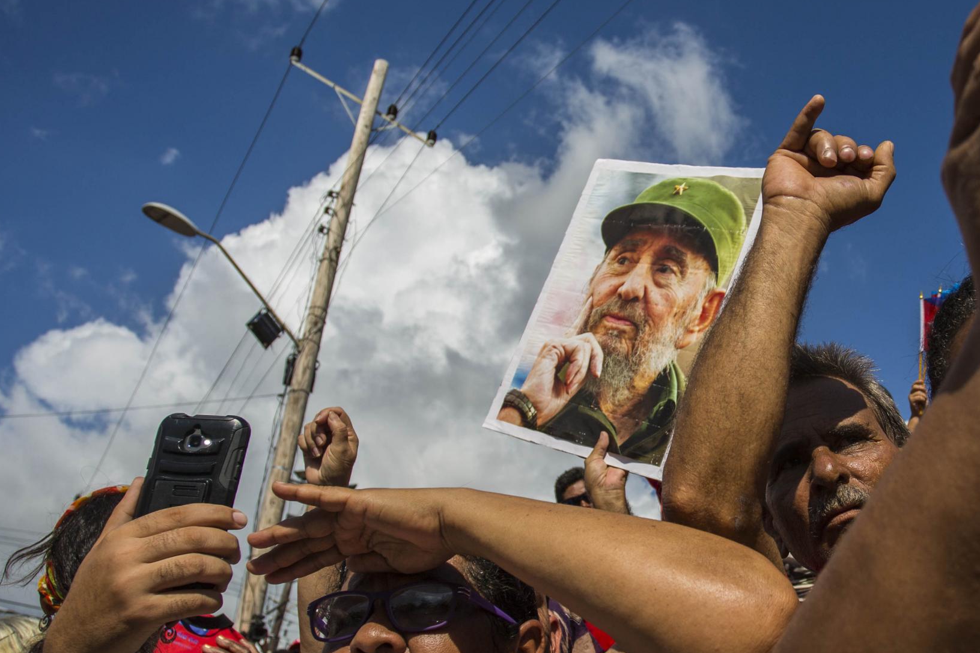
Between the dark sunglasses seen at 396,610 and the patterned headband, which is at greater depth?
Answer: Of the two, the dark sunglasses seen at 396,610 and the patterned headband, the farther is the patterned headband.
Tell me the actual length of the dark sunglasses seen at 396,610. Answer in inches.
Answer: The overall length of the dark sunglasses seen at 396,610 works out to 5.4 in.
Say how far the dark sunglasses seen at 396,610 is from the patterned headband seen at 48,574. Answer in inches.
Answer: The vector from the dark sunglasses seen at 396,610 to the patterned headband seen at 48,574 has a length of 16.6 in.
